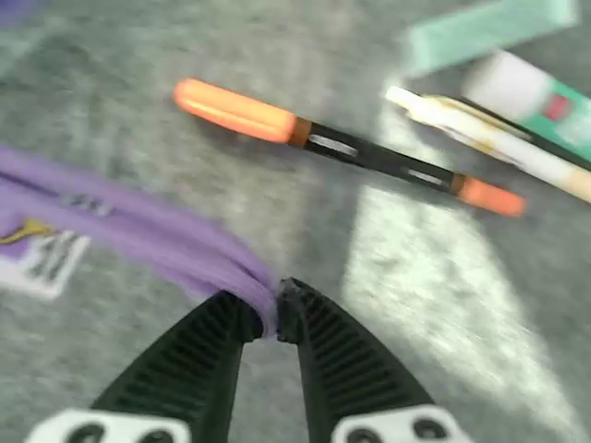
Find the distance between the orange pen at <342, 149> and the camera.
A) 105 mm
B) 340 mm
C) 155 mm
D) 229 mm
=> C)
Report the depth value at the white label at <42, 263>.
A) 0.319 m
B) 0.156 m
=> B)
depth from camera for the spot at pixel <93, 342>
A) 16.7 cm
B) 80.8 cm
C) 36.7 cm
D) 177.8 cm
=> A)
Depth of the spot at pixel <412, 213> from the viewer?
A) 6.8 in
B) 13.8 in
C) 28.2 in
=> A)
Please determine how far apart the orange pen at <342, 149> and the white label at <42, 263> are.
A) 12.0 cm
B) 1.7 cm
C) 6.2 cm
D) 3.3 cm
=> A)
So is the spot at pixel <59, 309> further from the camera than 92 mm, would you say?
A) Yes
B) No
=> A)
